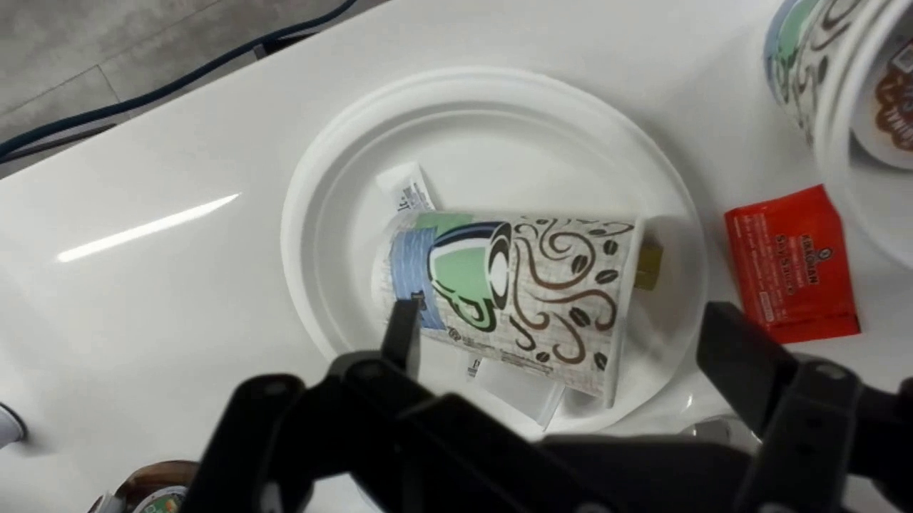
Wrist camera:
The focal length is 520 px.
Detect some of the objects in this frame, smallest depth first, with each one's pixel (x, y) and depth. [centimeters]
1. white plate: [869, 194]; 14.3 cm
2. paper coffee cup: [804, 39]; 15.3 cm
3. paper coffee cup: [548, 296]; 20.4 cm
4. red condiment packet: [789, 254]; 24.6 cm
5. white plate: [482, 139]; 25.7 cm
6. white paper packet: [404, 183]; 27.5 cm
7. coffee pod: [13, 429]; 47.5 cm

